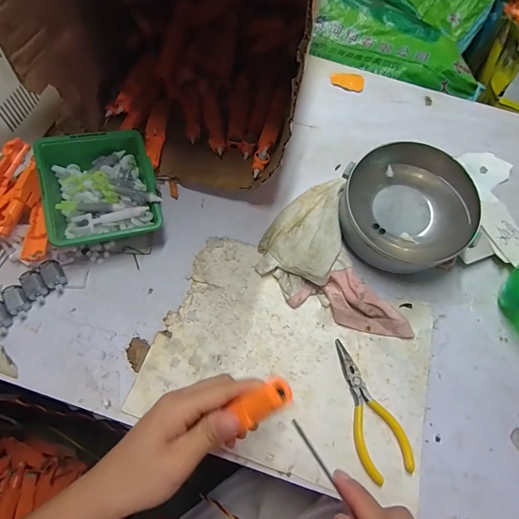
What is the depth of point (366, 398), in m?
0.34
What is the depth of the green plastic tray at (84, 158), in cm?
39.1
